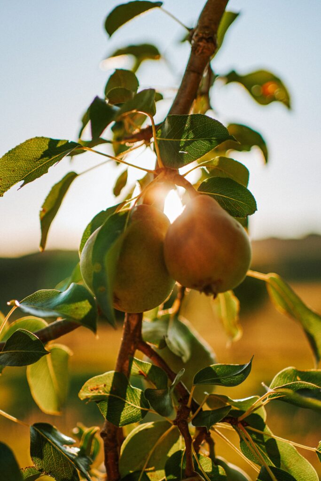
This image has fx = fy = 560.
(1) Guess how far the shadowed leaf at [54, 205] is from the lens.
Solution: 48.6 cm
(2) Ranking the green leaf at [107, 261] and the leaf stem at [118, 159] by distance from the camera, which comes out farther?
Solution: The leaf stem
